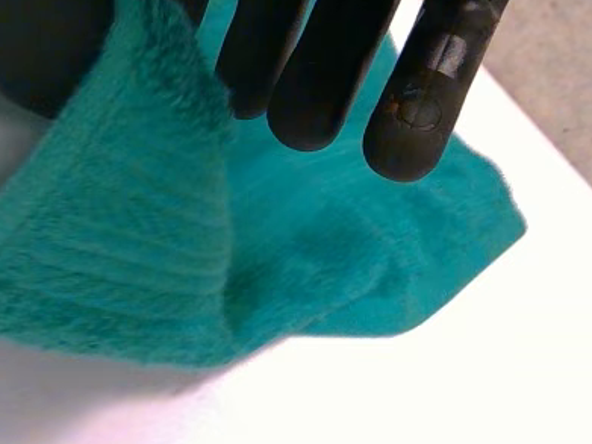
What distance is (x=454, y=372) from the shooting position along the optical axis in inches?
11.09

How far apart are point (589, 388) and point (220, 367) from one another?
0.880ft

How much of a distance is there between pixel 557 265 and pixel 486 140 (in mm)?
122

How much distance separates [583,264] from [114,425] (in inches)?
16.86

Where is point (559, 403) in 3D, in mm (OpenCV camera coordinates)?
(134, 93, 337)

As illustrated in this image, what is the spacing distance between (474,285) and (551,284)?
0.370 feet

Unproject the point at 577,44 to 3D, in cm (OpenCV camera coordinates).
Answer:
(26.6, -17.0, 58.9)

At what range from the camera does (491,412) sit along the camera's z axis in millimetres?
287

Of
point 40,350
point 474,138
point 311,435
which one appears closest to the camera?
point 40,350

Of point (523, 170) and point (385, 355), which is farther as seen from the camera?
point (523, 170)

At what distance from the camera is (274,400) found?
0.200 metres

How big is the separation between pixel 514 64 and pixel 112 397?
22.47 inches

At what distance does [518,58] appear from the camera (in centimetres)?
61.6

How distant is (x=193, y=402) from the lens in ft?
0.580

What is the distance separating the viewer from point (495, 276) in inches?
14.34

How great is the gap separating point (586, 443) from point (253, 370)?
0.221 meters

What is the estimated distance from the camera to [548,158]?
601 millimetres

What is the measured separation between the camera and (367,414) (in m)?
0.228

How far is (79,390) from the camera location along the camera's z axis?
15.3 centimetres

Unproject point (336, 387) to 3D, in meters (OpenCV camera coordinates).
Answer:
(0.014, 0.059, 0.224)

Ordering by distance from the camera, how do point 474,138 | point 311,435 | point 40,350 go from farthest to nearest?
point 474,138 > point 311,435 > point 40,350

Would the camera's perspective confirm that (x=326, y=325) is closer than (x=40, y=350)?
No

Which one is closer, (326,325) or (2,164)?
(2,164)
